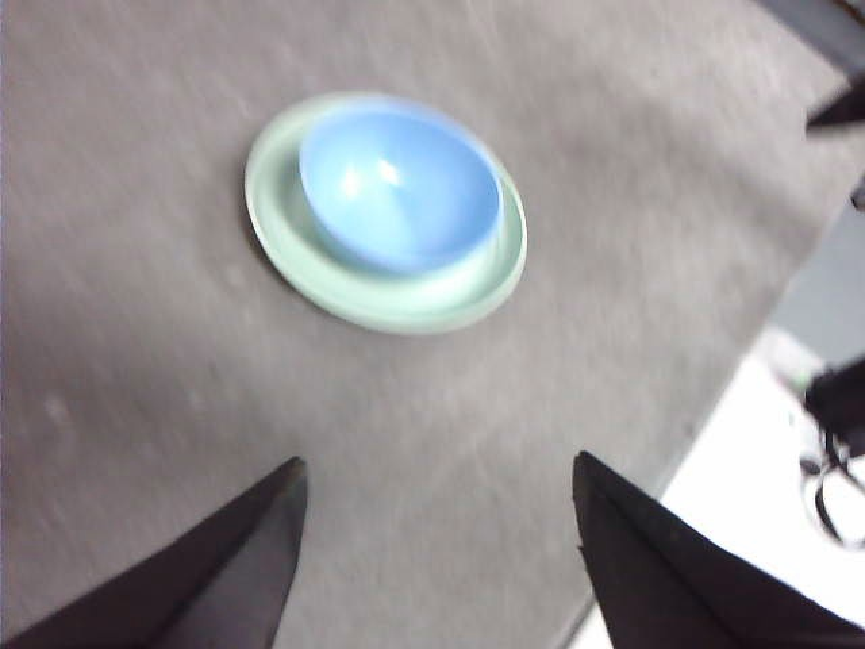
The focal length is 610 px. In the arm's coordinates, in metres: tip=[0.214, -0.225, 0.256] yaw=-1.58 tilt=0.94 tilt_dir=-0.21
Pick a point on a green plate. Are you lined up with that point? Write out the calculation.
Green plate: pixel (449, 298)
Going straight down, the gripper lands at: (322, 619)
Gap right in the image ≈ 0.066 m
Gap up in the image ≈ 0.205 m
Image right, in the arm's axes = (cos(yaw), sin(yaw)) = (cos(-1.58), sin(-1.58)) = (-0.009, -1.000)
Image up, in the arm's axes = (-sin(yaw), cos(yaw)) = (1.000, -0.009)
Move = gap right × image right + gap up × image up = 0.066 × (-0.009, -1.000) + 0.205 × (1.000, -0.009) = (0.204, -0.068) m
Goal = tip + move = (0.214, -0.225) + (0.204, -0.068) = (0.418, -0.293) m
Distance to move = √(0.204² + (-0.068)²) = 0.215 m
Lined up (within 0.02 m)? 0.215 ≥ 0.02, so no
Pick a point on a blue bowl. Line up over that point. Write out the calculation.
Blue bowl: pixel (403, 189)
Going straight down, the gripper lands at: (322, 619)
Gap right in the image ≈ 0.028 m
Gap up in the image ≈ 0.290 m
Image right, in the arm's axes = (cos(yaw), sin(yaw)) = (cos(-1.58), sin(-1.58)) = (-0.009, -1.000)
Image up, in the arm's axes = (-sin(yaw), cos(yaw)) = (1.000, -0.009)
Move = gap right × image right + gap up × image up = 0.028 × (-0.009, -1.000) + 0.290 × (1.000, -0.009) = (0.290, -0.031) m
Goal = tip + move = (0.214, -0.225) + (0.290, -0.031) = (0.504, -0.256) m
Distance to move = √(0.290² + (-0.031)²) = 0.292 m
Lined up to begin with (within 0.02 m)? 0.292 ≥ 0.02, so no
